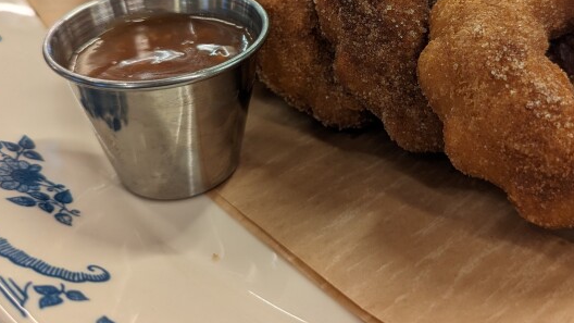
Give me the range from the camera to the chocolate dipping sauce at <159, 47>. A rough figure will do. About 275 mm.
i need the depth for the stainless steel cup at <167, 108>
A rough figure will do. Roughly 253 mm from the viewpoint.
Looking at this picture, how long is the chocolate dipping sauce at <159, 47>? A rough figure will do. Maybe 52 mm.
